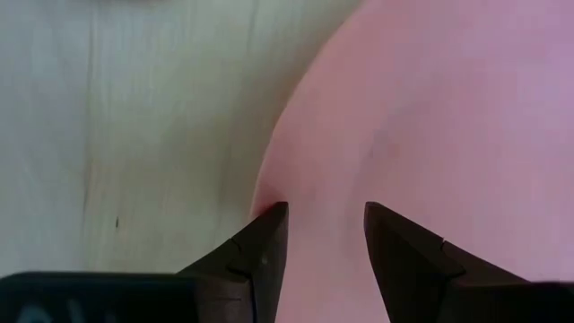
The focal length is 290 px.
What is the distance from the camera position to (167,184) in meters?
0.109

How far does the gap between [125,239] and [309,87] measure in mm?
91

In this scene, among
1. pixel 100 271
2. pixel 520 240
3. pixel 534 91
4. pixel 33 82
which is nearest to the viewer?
pixel 33 82

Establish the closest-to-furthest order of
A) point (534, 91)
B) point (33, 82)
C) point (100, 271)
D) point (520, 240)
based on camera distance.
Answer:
point (33, 82)
point (100, 271)
point (534, 91)
point (520, 240)

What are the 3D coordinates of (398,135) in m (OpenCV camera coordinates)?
(0.047, -0.012, 0.124)

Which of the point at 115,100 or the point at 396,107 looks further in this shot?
the point at 396,107

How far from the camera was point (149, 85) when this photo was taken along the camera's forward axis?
3.86 inches

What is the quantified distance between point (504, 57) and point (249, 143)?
11.6cm

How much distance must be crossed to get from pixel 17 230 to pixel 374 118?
0.137 m

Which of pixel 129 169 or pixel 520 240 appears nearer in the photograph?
pixel 129 169

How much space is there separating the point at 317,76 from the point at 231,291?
8.4 centimetres

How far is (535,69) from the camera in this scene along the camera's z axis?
129 millimetres

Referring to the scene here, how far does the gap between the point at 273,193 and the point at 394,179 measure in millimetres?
55

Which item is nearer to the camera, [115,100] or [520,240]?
[115,100]

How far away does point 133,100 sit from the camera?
0.321 ft

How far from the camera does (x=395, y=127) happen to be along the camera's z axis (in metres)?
0.123

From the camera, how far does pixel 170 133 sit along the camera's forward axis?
0.342 feet

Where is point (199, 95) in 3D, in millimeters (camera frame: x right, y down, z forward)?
(-32, -25, 103)

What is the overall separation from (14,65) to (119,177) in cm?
4.4

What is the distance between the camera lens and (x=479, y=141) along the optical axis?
5.29 inches

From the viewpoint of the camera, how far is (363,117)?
11.8cm

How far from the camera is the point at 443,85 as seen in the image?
122 mm

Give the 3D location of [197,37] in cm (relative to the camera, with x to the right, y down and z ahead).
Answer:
(-3.1, -4.3, 9.8)
